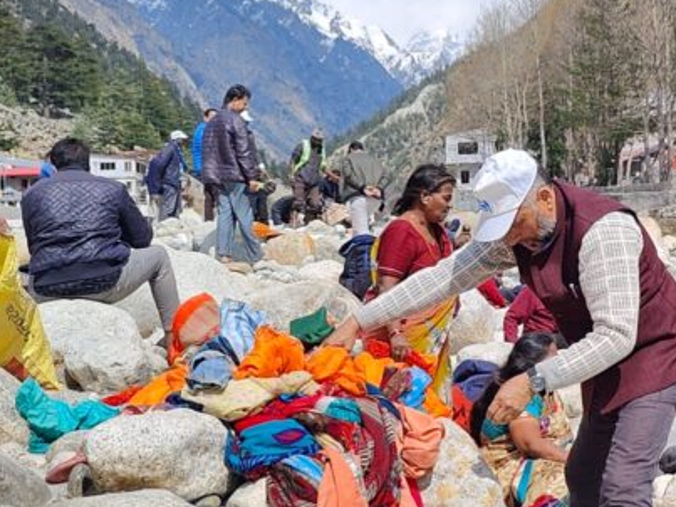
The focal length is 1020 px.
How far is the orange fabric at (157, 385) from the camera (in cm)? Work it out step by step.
Endpoints: (130, 407), (187, 367)
Real size ≈ 30.7 cm
Size in pixels = √((187 − 130)² + (407 − 367)²) = 70 px
Distance = focal length × real size / size in pixels = 1020 × 30.7 / 70 = 447.3 cm
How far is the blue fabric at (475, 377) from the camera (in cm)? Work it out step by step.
Endpoints: (452, 374), (498, 374)
Real size ≈ 24.9 cm
Size in pixels = 498 − 452 = 46 px
Distance = focal length × real size / size in pixels = 1020 × 24.9 / 46 = 552.1 cm
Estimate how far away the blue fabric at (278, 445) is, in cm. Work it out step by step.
Endpoints: (225, 461), (314, 434)
Real size ≈ 34.1 cm
Size in pixels = √((314 − 225)² + (461 − 434)²) = 93 px
Distance = focal length × real size / size in pixels = 1020 × 34.1 / 93 = 374.0 cm
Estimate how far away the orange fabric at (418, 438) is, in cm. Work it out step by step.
Endpoints: (416, 409), (419, 480)
Real size ≈ 27.4 cm
Size in pixels = √((419 − 416)² + (480 − 409)²) = 71 px
Distance = focal length × real size / size in pixels = 1020 × 27.4 / 71 = 393.6 cm
